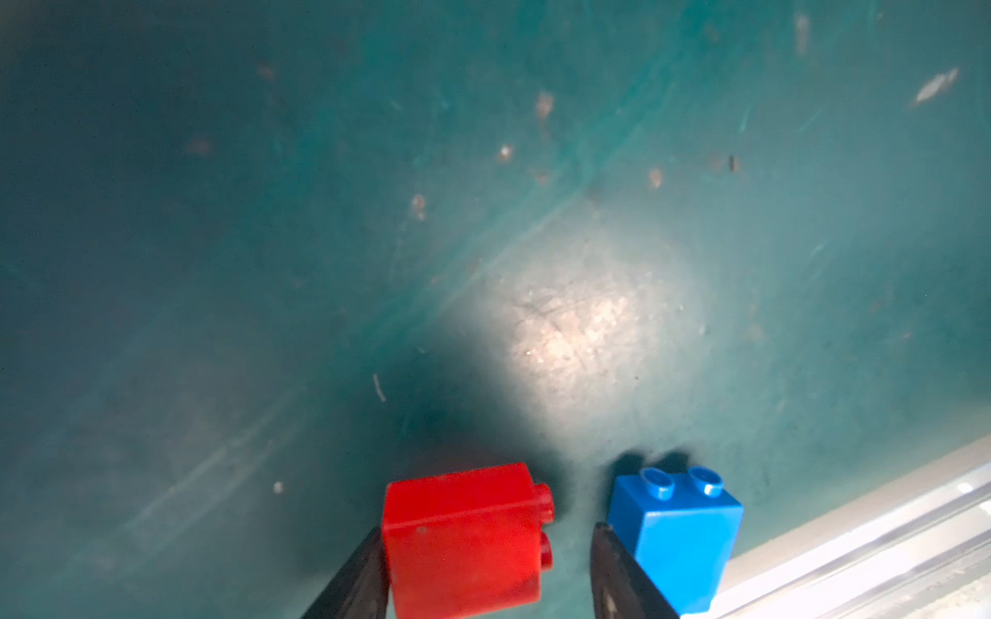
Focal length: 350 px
- Viewing this image upside down (turned, not mirrored), which side of the red lego at 466,540 is the blue lego at 676,517 on, left or right?
= left
- After turning the image 90 degrees counterclockwise, is the blue lego at 676,517 above or below the red lego at 466,540?
= above
